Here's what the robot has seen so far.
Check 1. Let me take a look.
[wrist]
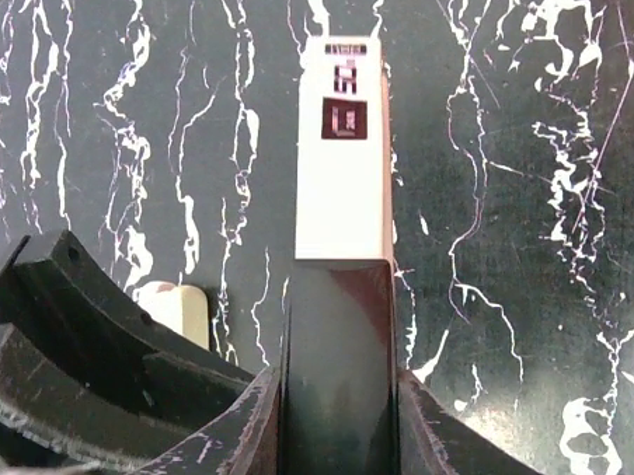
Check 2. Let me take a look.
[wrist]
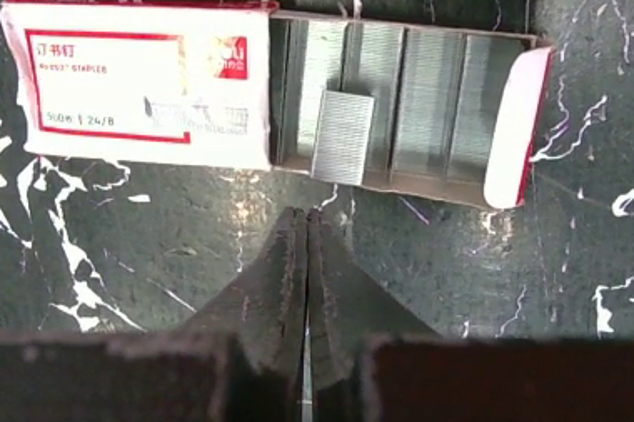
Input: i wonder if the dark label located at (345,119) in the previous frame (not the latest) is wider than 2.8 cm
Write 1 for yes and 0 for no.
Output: 0
